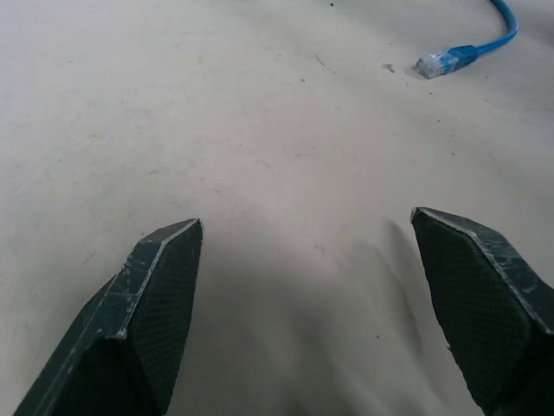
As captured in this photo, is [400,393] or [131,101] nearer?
[400,393]

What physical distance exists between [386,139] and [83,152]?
0.387ft

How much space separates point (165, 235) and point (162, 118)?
7.6cm

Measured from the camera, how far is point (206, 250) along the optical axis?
0.352 ft

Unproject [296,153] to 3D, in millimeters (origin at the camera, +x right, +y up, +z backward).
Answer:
(8, 21, -133)

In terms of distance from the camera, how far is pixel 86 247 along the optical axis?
0.343ft

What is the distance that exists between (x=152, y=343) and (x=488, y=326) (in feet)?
0.214

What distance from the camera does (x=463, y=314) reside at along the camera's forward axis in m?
0.074

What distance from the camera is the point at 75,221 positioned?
109mm

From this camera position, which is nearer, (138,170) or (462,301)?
(462,301)

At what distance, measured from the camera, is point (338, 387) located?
0.285 ft

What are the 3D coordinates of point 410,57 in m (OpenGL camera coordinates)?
(0.071, 0.080, -0.179)

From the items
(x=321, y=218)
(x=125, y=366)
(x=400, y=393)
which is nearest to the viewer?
(x=125, y=366)

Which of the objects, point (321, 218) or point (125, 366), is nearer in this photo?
point (125, 366)

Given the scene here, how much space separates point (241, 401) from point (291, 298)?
0.030 meters

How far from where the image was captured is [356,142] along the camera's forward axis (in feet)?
0.454

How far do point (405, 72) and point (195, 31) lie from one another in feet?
0.361

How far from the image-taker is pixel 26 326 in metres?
0.090

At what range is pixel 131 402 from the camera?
0.203 feet

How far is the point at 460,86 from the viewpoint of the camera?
0.168 m

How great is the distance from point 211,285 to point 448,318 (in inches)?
2.49

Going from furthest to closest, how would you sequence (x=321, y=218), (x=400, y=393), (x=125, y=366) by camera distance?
(x=321, y=218)
(x=400, y=393)
(x=125, y=366)

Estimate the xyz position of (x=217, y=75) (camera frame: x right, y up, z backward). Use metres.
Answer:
(-0.027, 0.062, -0.157)
